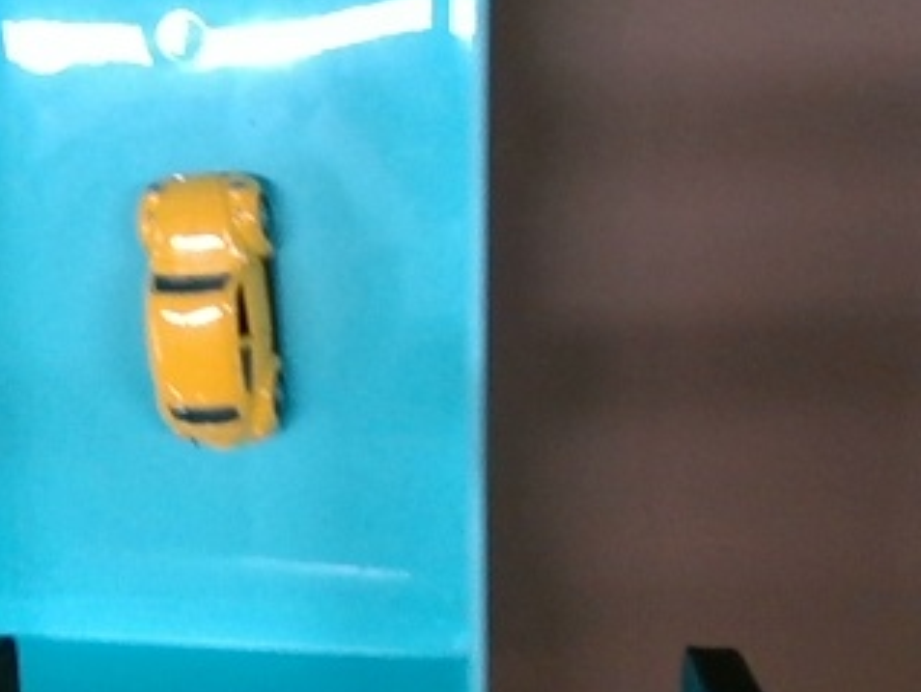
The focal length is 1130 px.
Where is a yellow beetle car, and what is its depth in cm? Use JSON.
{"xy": [204, 238], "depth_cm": 40.7}
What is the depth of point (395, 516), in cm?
44.7
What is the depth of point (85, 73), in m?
0.428
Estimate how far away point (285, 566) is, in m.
0.457
